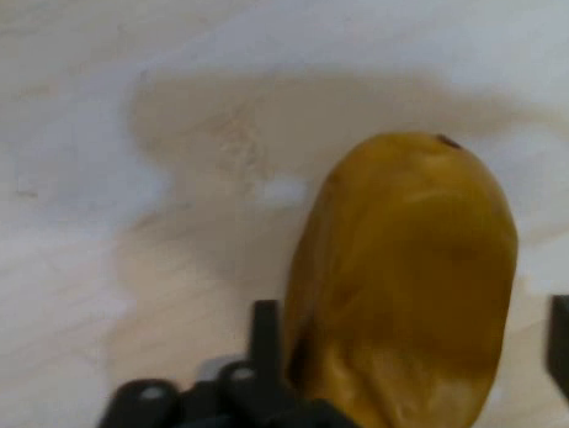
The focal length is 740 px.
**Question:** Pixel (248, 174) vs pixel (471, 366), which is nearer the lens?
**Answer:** pixel (471, 366)

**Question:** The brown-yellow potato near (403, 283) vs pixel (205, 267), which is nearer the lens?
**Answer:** the brown-yellow potato near (403, 283)

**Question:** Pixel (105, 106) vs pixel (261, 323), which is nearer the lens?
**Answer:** pixel (261, 323)

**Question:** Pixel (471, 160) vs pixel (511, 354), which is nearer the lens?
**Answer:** pixel (471, 160)

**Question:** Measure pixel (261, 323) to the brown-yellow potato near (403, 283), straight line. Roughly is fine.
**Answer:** about 4cm

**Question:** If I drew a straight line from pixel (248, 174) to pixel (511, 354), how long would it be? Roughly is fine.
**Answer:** about 10cm

